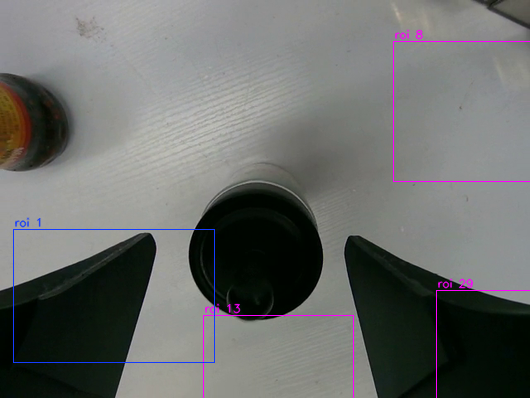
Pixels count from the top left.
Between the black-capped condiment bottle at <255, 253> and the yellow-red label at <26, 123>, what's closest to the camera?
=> the black-capped condiment bottle
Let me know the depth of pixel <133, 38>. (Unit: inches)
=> 8.9 inches
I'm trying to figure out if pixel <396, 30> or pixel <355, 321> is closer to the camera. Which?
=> pixel <396, 30>
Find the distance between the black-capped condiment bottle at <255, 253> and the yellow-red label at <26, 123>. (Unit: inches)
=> 6.7 inches
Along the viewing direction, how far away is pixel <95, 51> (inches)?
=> 8.9 inches
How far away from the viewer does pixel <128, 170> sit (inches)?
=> 9.7 inches
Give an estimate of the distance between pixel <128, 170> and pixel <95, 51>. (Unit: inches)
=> 3.4 inches
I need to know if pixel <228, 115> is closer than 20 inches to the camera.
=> yes
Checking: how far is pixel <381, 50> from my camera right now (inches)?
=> 8.8 inches
